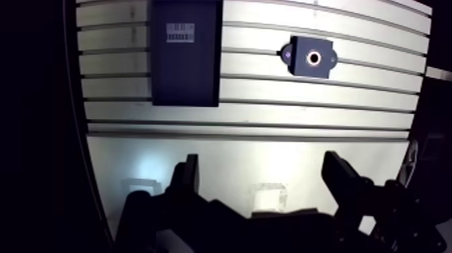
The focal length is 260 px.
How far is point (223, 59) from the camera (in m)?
0.474
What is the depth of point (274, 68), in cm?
48.1
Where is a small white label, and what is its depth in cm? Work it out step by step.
Pixel: (179, 30)
Endpoints: (166, 32), (194, 32)
Apparent span = 194 − 166 = 28 px
Physical span ≈ 5.1 cm
Distance = focal length × physical span / apparent span = 260 × 5.1 / 28 = 47.4 cm
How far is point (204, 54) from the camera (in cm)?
46.2
